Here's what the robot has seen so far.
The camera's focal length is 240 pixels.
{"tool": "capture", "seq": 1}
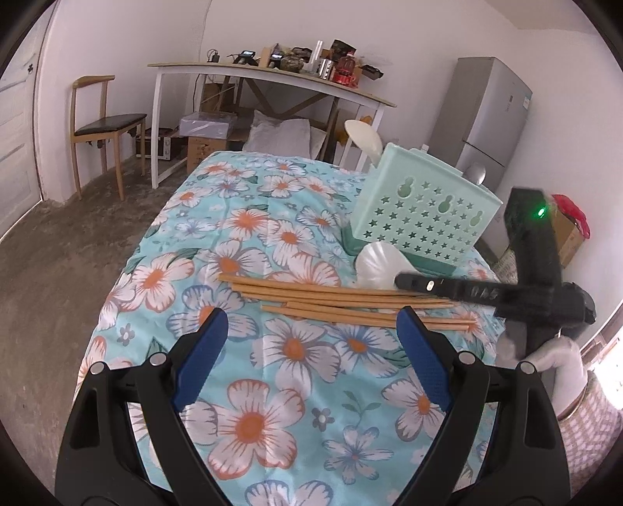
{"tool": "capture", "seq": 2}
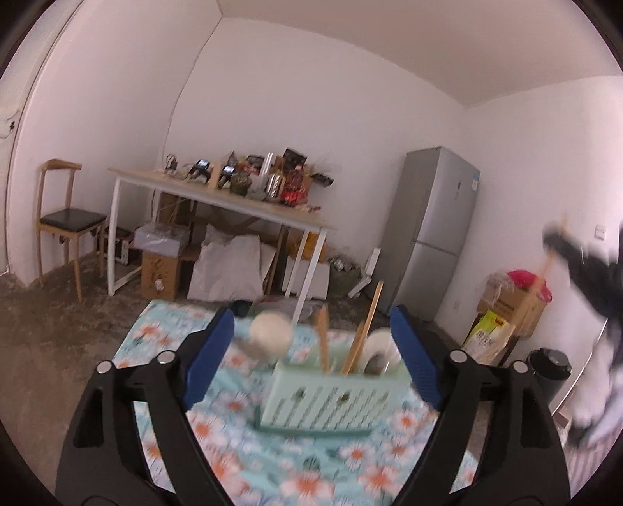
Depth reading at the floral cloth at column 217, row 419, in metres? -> about 0.23 meters
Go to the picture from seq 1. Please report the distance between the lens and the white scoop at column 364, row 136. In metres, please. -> about 0.25 meters
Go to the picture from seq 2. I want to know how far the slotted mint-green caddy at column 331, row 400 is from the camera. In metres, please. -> about 0.25 meters
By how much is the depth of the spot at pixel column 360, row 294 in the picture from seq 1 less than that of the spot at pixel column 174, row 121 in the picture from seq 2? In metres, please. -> 1.71 meters
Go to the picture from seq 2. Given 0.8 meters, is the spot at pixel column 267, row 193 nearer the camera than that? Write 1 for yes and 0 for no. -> 0
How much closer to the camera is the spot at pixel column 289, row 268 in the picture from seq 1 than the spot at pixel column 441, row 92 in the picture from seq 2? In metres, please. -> 1.99 meters
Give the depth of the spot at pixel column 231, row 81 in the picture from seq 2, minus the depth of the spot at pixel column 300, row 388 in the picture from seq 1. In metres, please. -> 1.78 meters
